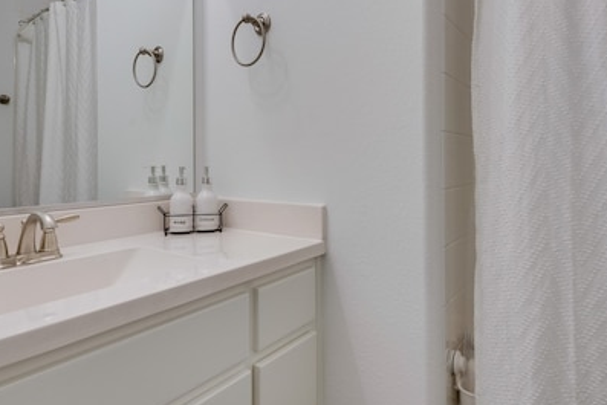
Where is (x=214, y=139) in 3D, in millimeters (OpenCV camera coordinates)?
(-279, -203, 1298)

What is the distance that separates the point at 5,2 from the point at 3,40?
0.09 meters

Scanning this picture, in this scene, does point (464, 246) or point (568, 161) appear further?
point (464, 246)

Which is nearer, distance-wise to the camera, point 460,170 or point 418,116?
point 418,116

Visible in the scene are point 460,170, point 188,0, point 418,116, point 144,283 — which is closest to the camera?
point 144,283

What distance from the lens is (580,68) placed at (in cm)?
80

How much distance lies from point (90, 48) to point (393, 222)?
93 cm

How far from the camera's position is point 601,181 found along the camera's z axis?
0.79 m

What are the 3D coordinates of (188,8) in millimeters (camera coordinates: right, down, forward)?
(-376, -640, 1306)

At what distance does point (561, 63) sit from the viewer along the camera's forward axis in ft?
2.61

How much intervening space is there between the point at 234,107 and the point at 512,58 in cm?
76

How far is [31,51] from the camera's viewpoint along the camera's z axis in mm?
961

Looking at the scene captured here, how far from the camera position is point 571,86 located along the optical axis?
0.80m

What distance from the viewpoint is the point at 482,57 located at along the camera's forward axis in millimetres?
884

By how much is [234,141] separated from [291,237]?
36 cm

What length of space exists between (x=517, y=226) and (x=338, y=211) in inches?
15.8

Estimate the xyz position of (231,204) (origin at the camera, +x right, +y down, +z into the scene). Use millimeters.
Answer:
(-213, -1, 1243)

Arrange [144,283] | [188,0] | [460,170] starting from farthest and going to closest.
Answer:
[188,0] → [460,170] → [144,283]

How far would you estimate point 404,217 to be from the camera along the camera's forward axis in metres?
0.94

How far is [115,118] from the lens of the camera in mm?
1174

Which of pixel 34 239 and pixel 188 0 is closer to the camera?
pixel 34 239

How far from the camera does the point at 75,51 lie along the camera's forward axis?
1067 mm

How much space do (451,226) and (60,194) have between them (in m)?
0.98
